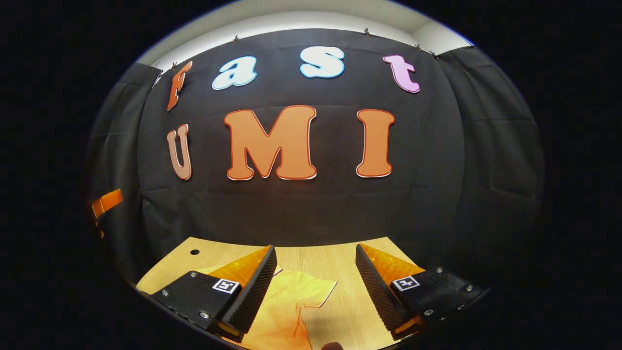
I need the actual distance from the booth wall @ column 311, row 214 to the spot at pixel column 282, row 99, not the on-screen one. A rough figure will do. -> ~0.52 m.
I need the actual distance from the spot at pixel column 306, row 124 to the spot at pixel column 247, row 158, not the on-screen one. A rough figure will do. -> ~0.26 m.
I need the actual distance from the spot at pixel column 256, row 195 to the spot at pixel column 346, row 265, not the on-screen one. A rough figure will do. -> ~0.48 m.
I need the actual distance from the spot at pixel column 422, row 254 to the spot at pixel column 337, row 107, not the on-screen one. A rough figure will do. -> ~1.04 m.
